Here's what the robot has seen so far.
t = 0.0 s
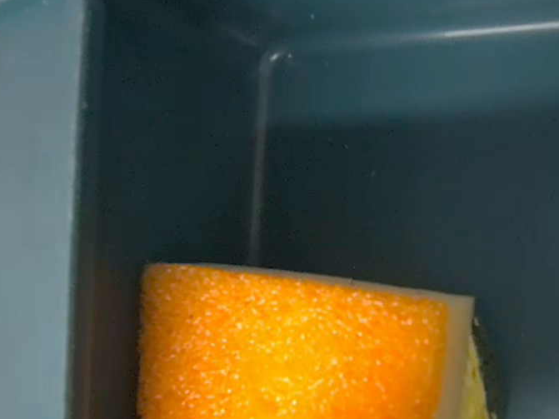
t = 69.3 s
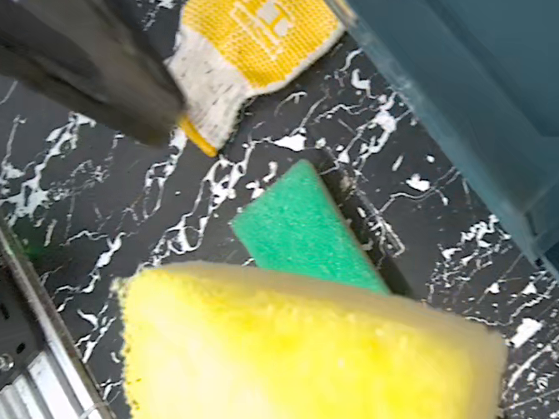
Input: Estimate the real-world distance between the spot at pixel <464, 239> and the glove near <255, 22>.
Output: About 20.9 centimeters.
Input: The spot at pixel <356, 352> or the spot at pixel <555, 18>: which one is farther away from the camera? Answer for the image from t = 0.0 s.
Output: The spot at pixel <555, 18>.
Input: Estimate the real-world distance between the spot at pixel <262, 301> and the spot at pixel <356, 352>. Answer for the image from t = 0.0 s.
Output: About 2.1 centimeters.
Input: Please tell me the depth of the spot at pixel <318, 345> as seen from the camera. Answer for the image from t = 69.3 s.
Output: About 7.6 centimeters.
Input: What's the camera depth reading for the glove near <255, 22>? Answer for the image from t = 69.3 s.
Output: About 42.4 centimeters.
